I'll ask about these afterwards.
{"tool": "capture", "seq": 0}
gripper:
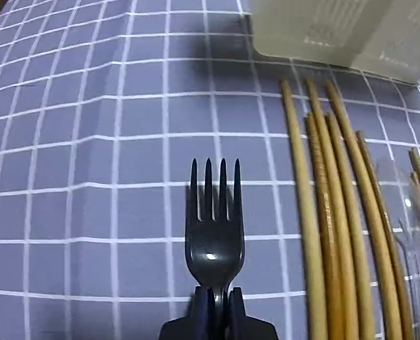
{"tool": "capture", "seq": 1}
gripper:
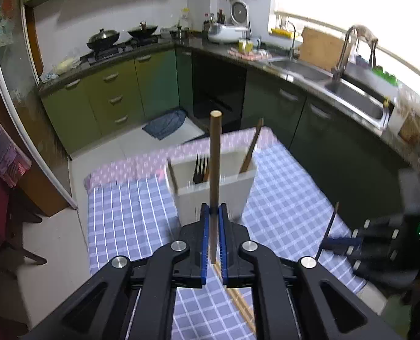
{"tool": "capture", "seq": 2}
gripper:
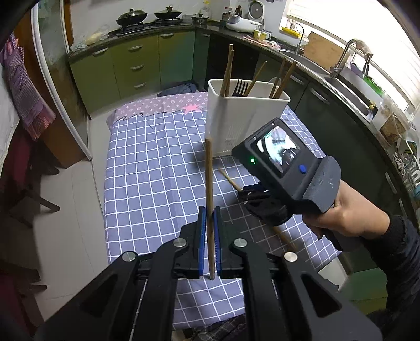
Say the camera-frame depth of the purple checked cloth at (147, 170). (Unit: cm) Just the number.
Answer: 32.3
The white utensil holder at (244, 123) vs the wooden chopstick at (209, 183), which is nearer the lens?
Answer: wooden chopstick
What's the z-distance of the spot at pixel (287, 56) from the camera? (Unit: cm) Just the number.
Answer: 73.9
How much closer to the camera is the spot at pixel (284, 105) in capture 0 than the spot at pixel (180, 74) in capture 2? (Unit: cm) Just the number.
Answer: 144.8
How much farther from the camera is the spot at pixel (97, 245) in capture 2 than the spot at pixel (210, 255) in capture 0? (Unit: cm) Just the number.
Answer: 68.7
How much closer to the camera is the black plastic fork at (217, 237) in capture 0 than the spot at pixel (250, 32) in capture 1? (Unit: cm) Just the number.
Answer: 119.4
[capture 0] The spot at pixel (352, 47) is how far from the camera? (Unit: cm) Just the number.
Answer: 15.9
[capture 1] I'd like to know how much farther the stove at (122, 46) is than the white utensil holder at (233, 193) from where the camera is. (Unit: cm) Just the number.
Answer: 107.3
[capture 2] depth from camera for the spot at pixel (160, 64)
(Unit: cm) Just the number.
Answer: 137.7
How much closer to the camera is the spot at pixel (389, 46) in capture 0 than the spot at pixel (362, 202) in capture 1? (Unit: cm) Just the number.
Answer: 55.3
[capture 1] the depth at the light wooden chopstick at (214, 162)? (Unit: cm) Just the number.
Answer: 10.4
